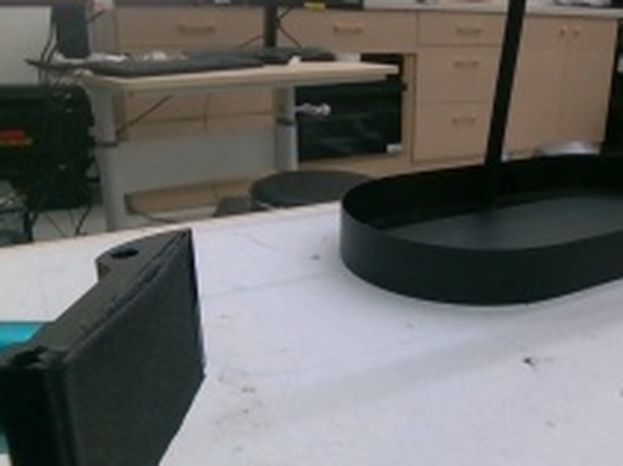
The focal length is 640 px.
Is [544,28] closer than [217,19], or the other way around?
[217,19]

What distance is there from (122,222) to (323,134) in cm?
108.8

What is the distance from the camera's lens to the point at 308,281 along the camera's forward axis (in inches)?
13.52

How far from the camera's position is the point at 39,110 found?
95.18 inches

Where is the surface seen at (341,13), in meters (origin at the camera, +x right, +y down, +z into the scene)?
(0.118, -0.824, 2.397)

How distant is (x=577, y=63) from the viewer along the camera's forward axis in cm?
287.6

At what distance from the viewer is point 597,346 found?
0.267 m

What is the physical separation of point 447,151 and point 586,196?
2377mm

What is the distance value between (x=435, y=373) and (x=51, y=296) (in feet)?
0.647

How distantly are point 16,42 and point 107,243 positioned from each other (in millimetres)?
2691

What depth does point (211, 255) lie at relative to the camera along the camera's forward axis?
38.5 centimetres

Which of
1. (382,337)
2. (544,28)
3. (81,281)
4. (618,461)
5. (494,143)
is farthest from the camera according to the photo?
(544,28)

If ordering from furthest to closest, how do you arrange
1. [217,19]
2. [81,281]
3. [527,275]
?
[217,19] → [81,281] → [527,275]

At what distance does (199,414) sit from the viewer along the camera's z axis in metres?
0.231

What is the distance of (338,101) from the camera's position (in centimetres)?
262.6

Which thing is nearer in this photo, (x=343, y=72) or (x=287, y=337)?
(x=287, y=337)

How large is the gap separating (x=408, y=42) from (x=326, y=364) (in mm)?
2488

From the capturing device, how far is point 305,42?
2.365 m

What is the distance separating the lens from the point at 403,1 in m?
2.504

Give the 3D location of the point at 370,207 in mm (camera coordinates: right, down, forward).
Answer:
(40, -16, 419)

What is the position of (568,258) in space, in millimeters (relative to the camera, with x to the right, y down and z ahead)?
(130, 13, 309)

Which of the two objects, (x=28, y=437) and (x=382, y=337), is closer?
(x=28, y=437)

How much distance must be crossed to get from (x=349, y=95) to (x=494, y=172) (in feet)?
7.336
